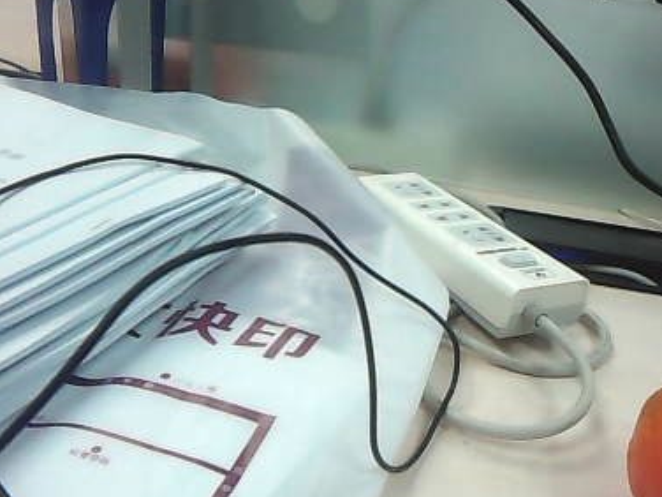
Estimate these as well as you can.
the white power strip seen at (472, 252) observed depth = 0.46 m
the spot at pixel (231, 482) observed depth = 0.30 m
the spot at pixel (335, 265) observed depth = 0.44 m
the spot at pixel (213, 416) observed depth = 0.33 m
the spot at pixel (120, 131) observed depth = 0.47 m
